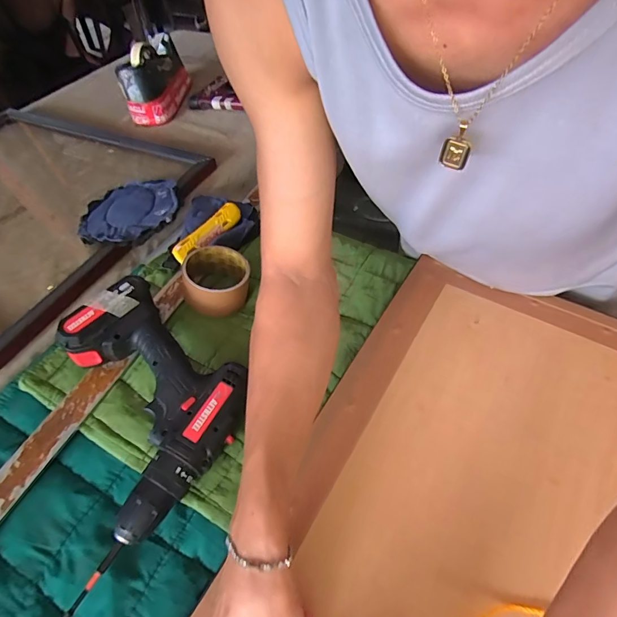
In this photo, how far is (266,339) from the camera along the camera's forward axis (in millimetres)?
338

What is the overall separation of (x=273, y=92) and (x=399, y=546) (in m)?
0.372

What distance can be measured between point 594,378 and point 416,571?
288 mm

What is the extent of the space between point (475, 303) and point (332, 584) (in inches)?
13.78

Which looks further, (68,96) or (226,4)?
(68,96)

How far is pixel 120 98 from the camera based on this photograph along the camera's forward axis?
3.223 feet

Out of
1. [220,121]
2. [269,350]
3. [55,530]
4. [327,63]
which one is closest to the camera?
[327,63]

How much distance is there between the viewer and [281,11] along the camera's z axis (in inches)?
8.55

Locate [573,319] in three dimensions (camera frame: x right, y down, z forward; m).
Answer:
(0.326, 0.014, 0.481)

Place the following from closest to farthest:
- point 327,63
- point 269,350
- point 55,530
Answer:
1. point 327,63
2. point 269,350
3. point 55,530

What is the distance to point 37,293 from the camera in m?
1.993

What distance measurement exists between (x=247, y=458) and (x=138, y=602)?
0.578ft

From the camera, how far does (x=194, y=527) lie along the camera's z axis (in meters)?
0.371

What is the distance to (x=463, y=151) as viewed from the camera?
0.207 m

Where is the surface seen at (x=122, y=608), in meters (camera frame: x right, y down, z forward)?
(-0.159, 0.256, 0.334)

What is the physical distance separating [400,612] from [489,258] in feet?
1.021

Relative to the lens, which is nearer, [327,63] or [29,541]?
[327,63]

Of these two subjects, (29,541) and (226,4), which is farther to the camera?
(29,541)

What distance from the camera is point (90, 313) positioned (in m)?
0.417

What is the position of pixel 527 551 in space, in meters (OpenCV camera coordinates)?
(0.184, 0.205, 0.329)

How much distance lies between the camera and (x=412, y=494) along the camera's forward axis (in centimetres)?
36.7

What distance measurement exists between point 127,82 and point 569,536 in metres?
0.972

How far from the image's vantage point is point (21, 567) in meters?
0.351
